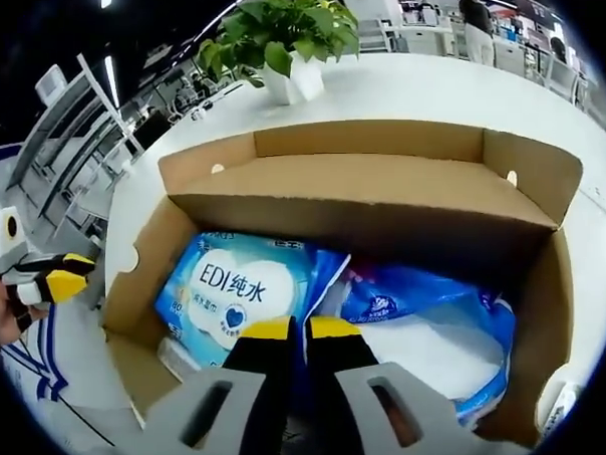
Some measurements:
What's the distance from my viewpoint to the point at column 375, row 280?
10.9 cm
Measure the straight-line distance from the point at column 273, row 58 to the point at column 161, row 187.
41.4 cm
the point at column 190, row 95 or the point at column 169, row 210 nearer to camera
the point at column 169, row 210
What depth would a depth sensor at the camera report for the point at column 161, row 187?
45.8 cm
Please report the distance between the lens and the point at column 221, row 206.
15.0 cm
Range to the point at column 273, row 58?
27.8 cm
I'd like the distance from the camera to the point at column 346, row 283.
11.7 cm
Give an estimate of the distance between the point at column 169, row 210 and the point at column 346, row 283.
17.2 cm
